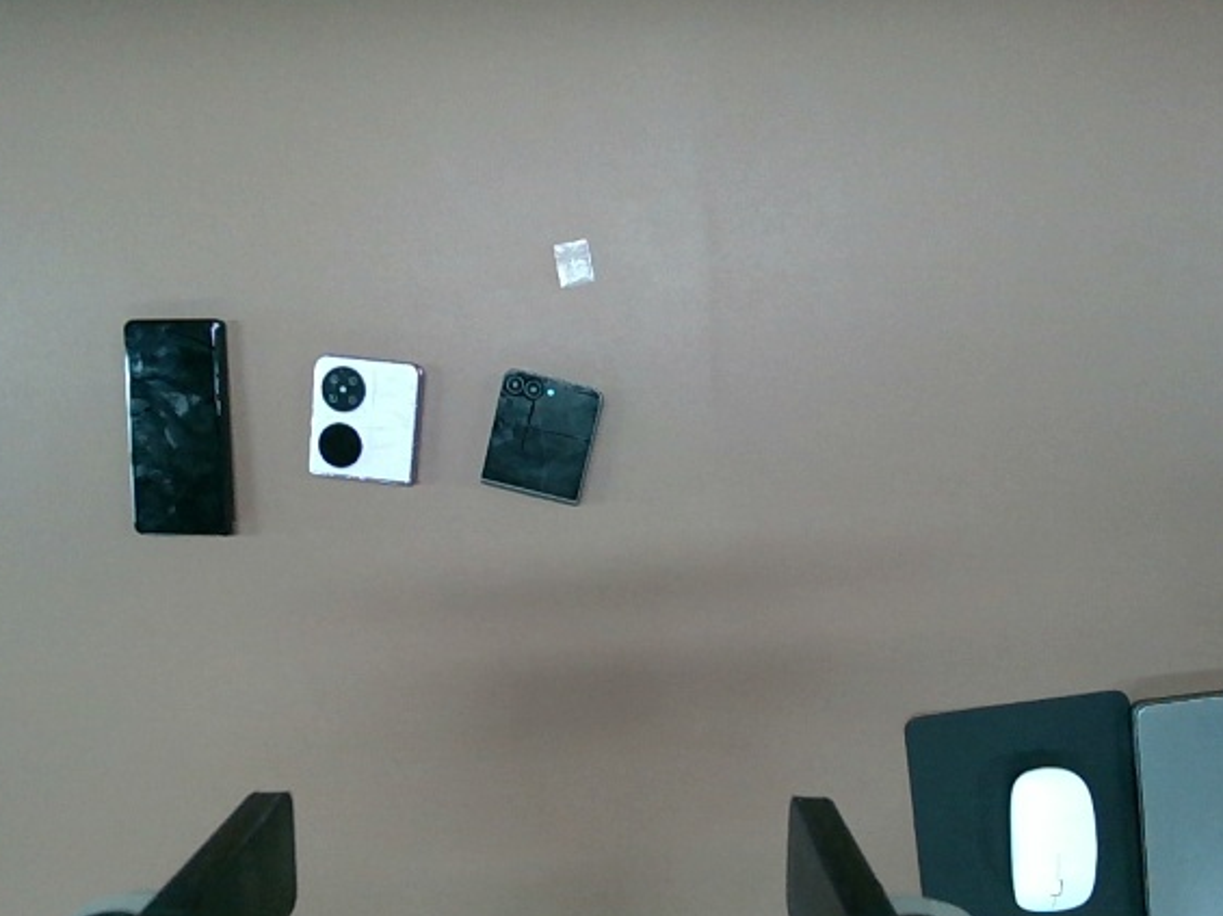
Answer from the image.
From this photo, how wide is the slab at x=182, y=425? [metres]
Probably around 0.076 m.

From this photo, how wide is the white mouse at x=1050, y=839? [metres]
Probably around 0.060 m.

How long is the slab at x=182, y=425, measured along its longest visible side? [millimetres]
I'd say 154 mm.

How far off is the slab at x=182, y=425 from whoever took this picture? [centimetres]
Estimated at 60.7 cm.

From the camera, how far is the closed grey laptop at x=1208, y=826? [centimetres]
About 60.8 cm.

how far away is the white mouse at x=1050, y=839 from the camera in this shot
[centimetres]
About 60.9 cm from the camera.

